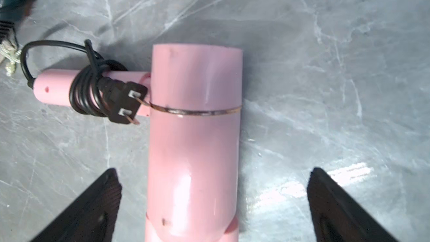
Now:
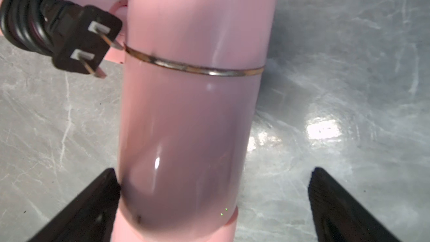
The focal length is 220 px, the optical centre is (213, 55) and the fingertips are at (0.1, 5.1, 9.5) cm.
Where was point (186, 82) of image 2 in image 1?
[189, 121]
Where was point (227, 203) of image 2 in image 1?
[227, 210]
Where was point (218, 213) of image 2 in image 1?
[221, 217]
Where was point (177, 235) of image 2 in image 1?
[191, 235]
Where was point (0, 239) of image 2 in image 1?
out of view
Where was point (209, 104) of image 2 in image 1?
[205, 135]
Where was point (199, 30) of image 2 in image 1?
[194, 90]
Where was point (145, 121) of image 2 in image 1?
[164, 148]
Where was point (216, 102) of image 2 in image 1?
[209, 133]
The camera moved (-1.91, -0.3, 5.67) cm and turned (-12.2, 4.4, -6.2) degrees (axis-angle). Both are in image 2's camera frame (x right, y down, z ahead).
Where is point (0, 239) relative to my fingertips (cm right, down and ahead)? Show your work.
Match in image 1: out of view, so can't triangulate
Depth by eye ≈ 20.2 cm
Right of the camera ≈ -19.6 cm
Down from the camera ≈ 15.9 cm
From the fingertips = (right, down, depth) − fingertips = (-19.6, 15.9, 20.2) − (0.1, 5.1, 9.5) = (-19.7, 10.8, 10.7) cm
Between the fingers? no
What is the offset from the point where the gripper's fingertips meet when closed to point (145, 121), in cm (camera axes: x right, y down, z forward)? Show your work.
Match in image 1: (164, 148)
Lens distortion: small, but non-square pixels can throw off triangulation
Depth by eye ≈ 8.3 cm
Right of the camera ≈ -2.6 cm
Down from the camera ≈ 2.3 cm
From the fingertips = (right, down, depth) − fingertips = (-2.6, 2.3, 8.3) − (0.1, 5.1, 9.5) = (-2.7, -2.8, -1.2) cm
Between the fingers? no
